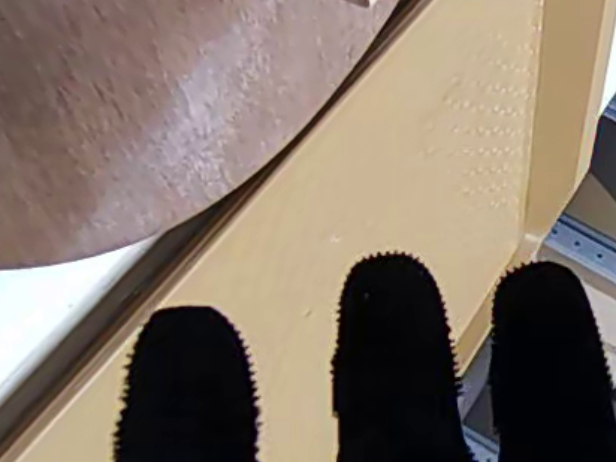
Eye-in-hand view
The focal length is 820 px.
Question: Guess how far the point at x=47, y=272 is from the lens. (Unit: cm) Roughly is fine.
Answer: 18 cm

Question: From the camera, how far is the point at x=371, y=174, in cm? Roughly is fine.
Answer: 28 cm

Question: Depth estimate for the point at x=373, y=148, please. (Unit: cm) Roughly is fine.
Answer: 27 cm

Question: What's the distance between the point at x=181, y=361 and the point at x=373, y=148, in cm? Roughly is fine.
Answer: 18 cm

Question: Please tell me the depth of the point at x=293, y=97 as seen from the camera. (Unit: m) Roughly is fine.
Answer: 0.20 m

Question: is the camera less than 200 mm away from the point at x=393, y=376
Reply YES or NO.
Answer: YES

